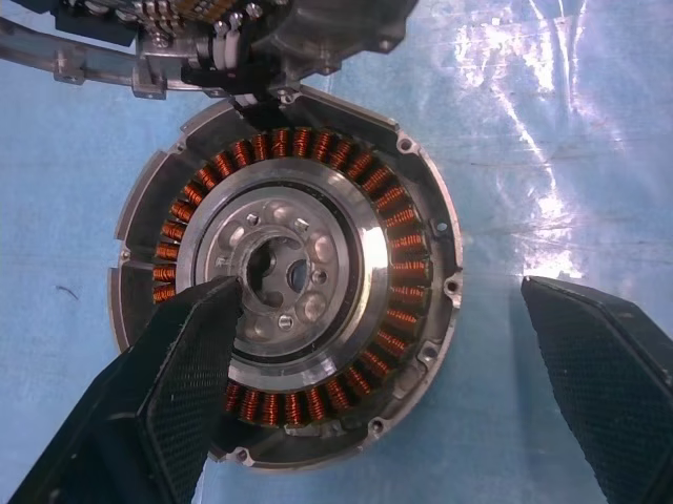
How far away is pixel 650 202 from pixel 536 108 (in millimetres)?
39

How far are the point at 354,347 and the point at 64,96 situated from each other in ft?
0.568

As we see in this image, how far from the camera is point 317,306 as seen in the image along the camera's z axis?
0.100 meters

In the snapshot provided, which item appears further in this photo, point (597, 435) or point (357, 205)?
point (357, 205)

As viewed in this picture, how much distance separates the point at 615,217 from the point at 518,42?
0.057 metres

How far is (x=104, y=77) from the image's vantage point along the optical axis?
0.290 ft

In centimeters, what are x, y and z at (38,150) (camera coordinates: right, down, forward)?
(-13.1, -4.7, 17.9)

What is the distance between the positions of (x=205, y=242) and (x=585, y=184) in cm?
10.1

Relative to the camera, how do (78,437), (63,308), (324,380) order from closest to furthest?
(78,437), (324,380), (63,308)

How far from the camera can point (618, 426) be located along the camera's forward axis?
0.067 meters

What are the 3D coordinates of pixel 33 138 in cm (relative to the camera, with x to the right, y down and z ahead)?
(-13.5, -5.3, 18.1)

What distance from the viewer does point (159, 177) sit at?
112 millimetres

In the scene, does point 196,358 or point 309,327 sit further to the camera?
point 309,327

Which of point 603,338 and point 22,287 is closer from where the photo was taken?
point 603,338

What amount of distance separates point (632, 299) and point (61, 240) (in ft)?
0.662

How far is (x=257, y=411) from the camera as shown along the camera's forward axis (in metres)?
0.103

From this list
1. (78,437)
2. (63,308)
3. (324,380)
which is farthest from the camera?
(63,308)

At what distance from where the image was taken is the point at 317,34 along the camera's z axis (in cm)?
7.1

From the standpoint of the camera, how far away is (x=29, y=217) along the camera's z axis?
177mm

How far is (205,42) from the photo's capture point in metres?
0.082

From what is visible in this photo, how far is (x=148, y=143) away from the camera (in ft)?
0.525

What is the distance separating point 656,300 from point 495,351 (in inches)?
1.65

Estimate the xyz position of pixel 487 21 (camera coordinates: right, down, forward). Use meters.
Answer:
(0.045, -0.070, 0.121)
